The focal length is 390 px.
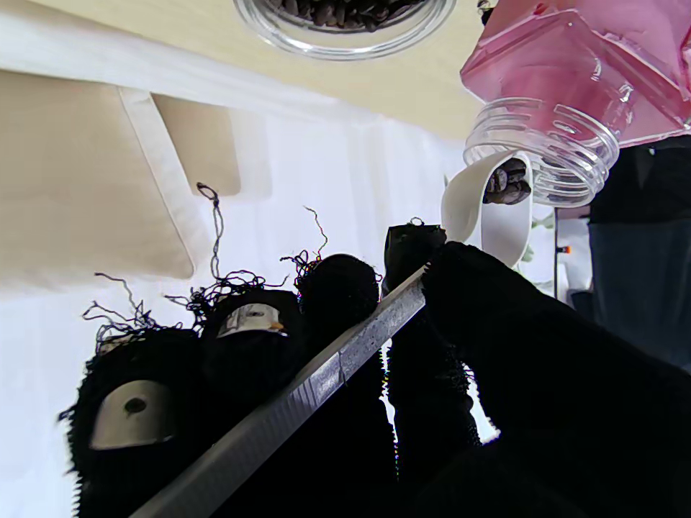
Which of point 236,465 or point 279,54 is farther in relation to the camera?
point 279,54

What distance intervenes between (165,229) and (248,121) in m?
0.188

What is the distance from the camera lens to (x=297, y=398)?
7.0cm

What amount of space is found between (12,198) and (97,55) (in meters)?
0.173

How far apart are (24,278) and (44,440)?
0.143m

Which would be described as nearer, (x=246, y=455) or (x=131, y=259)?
(x=246, y=455)

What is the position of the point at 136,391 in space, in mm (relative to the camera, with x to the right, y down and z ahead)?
(-33, 21, 62)

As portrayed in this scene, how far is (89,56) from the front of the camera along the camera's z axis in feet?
1.305

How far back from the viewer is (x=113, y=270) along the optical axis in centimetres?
38.8

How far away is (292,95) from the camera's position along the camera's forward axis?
0.560 meters

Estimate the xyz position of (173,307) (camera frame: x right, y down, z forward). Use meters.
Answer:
(-0.185, 0.052, 0.422)

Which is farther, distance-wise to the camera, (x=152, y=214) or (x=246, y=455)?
(x=152, y=214)

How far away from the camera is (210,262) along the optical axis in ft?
1.489

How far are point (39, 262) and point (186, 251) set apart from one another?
133 mm

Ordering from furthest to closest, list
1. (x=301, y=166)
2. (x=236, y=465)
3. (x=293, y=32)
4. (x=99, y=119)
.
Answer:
(x=301, y=166) → (x=99, y=119) → (x=293, y=32) → (x=236, y=465)

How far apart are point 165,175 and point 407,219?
0.425m

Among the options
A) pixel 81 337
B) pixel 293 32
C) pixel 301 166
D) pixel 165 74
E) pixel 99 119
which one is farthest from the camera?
pixel 301 166

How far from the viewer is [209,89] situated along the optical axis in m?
0.480

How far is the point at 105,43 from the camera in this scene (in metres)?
0.408

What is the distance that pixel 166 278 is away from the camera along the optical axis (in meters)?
0.420

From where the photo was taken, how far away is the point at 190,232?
0.442 metres

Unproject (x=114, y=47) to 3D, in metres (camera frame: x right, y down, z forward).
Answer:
(-0.247, -0.227, 0.414)
